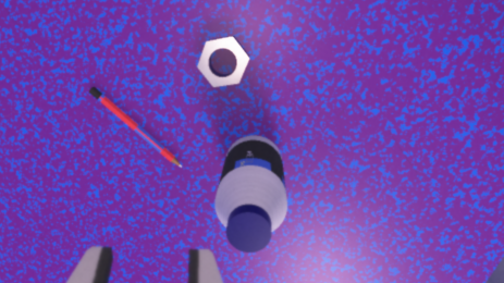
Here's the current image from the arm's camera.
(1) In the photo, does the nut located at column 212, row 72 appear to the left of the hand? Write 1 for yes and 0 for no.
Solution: 0
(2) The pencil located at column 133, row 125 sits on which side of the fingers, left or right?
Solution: Left.
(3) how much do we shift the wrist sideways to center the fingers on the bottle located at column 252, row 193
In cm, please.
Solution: Right 5.0 centimeters.
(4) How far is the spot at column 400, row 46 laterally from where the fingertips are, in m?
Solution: Right 0.179 meters.
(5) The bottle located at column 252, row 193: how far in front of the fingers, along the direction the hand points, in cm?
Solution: 15.8 centimeters.
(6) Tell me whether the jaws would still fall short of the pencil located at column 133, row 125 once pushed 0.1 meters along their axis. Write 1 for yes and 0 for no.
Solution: 1
